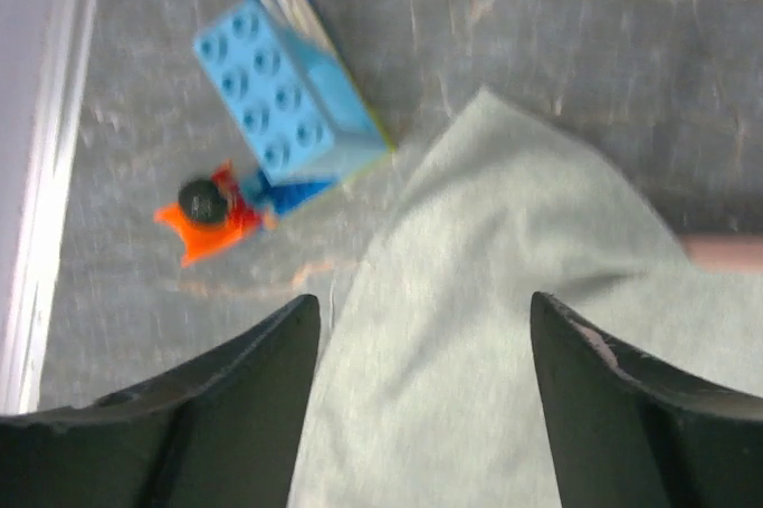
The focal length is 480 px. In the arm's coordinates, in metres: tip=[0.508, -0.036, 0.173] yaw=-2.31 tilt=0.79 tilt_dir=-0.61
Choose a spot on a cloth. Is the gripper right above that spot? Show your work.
Cloth: at (521, 219)
Going straight down, the gripper lands at: (458, 247)
Gap right in the picture: about 0.038 m
Gap up in the picture: about 0.017 m
Picture right, in the arm's axes = (cos(yaw), sin(yaw)) = (cos(-2.31), sin(-2.31)) = (-0.674, -0.739)
Picture up, in the arm's axes = (-sin(yaw), cos(yaw)) = (0.739, -0.674)
Move = gap right * picture right + gap up * picture up = 0.038 * (-0.674, -0.739) + 0.017 * (0.739, -0.674) = (-0.013, -0.040) m
Target = tip + move = (0.508, -0.036) + (-0.013, -0.040) = (0.495, -0.076) m
Distance to move = sqrt((-0.013)^2 + (-0.040)^2) = 0.042 m
Lined up (within 0.02 m)? 0.042 >= 0.02, so no
